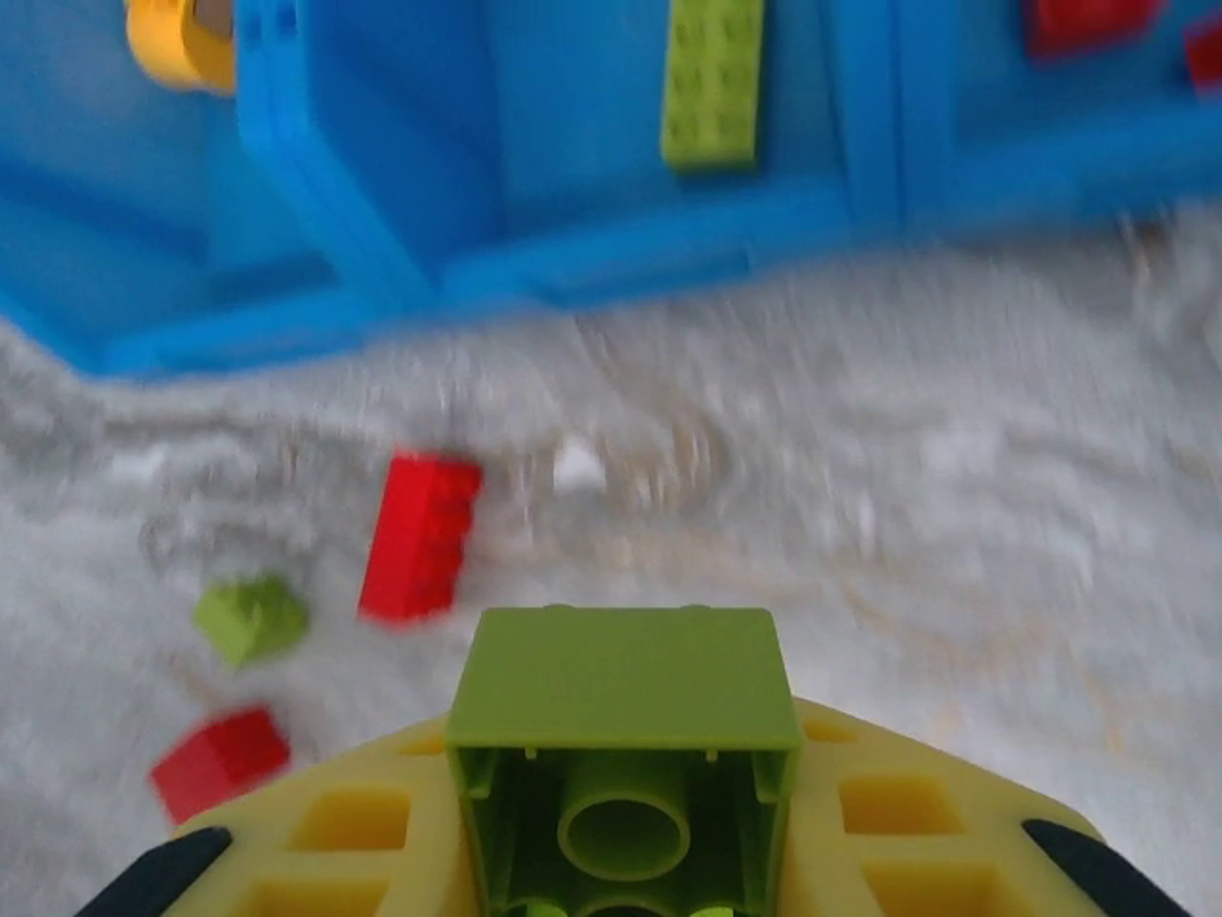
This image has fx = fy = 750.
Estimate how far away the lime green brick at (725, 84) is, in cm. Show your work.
Real size ≈ 3.0 cm
Edges: (667, 81), (758, 87)
Size in pixels = √((758 - 667)² + (87 - 81)²) = 91 px
Depth = focal length × real size / size in pixels = 750 × 3.0 / 91 = 24.7 cm
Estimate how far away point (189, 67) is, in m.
0.31
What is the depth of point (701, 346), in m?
0.27
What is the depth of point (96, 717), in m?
0.36
